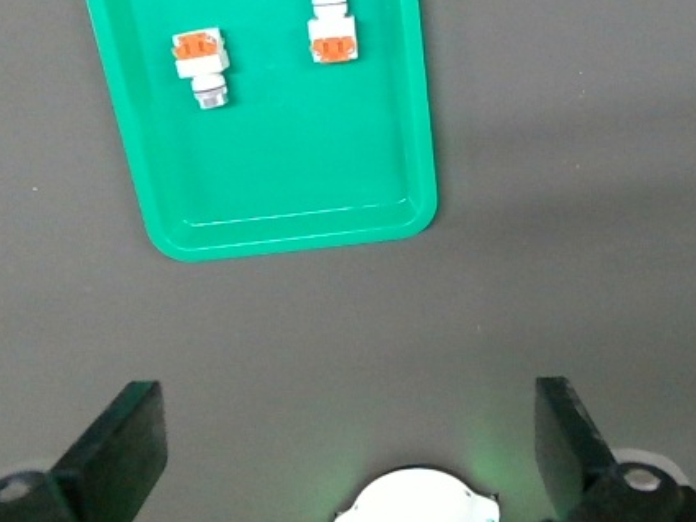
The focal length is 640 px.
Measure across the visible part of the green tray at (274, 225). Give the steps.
True size ≈ 26.2 cm
Edge pixels: (106, 71), (422, 31)
Size in pixels = sqrt((422 - 106)^2 + (71 - 31)^2) = 319 px
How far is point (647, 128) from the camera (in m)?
0.577
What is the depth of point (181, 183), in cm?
58.0
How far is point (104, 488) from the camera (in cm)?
12.0
